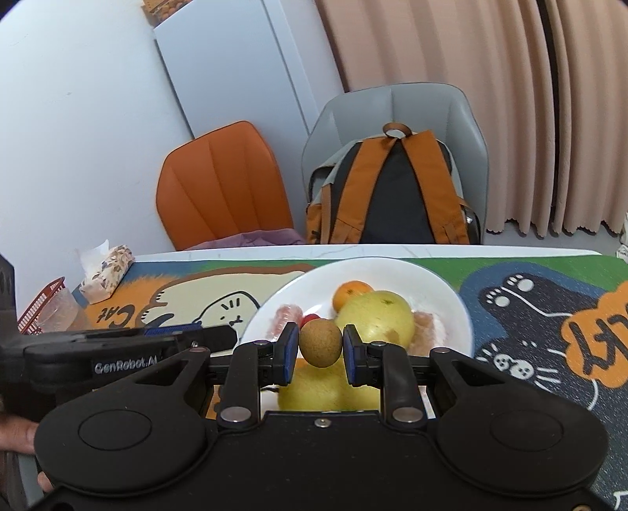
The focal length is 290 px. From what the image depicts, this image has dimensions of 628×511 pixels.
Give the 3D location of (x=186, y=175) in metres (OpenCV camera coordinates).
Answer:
(-0.504, -0.307, 0.973)

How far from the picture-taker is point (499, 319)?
0.820 ft

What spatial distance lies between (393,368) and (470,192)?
58.6cm

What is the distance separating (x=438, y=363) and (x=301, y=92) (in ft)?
3.201

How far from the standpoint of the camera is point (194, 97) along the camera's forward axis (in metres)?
0.943

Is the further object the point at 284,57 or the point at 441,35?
the point at 441,35

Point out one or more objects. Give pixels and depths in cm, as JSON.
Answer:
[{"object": "white plate", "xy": [451, 298], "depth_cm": 24.2}, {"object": "kiwi", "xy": [320, 342], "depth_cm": 12.6}]

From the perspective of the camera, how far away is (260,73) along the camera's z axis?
2.745 feet

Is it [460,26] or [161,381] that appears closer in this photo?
[161,381]

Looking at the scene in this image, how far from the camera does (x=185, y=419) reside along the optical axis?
5.1cm

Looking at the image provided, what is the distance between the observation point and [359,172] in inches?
24.60

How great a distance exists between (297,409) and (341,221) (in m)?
0.478

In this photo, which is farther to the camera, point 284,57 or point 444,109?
point 284,57

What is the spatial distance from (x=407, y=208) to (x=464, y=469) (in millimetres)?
563

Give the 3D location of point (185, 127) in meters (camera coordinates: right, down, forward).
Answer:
(-0.577, -0.555, 1.050)

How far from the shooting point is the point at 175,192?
96.6cm

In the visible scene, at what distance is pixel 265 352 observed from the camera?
0.328 feet

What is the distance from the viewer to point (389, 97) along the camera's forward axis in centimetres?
67.1
